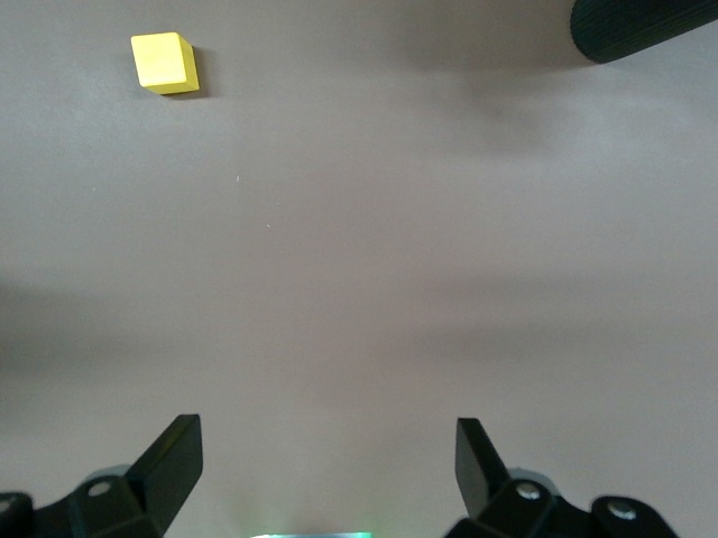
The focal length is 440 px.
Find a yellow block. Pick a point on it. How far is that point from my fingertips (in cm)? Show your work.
Where the fingertips would meet: at (333, 428), depth ≈ 16.4 cm
Yellow block: at (163, 55), depth ≈ 44.7 cm
Ahead = object depth - fingertip depth = 44.7 - 16.4 = 28.3 cm
Right of the fingertips ≈ -19.5 cm
Down from the fingertips ≈ -28.3 cm
Straight-line distance = √(ahead² + right² + down²) = √(28.3² + (-19.5)² + (-28.3)²) = 44.5 cm
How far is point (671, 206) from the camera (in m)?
0.577
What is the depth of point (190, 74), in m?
0.471
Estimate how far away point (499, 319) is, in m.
0.595
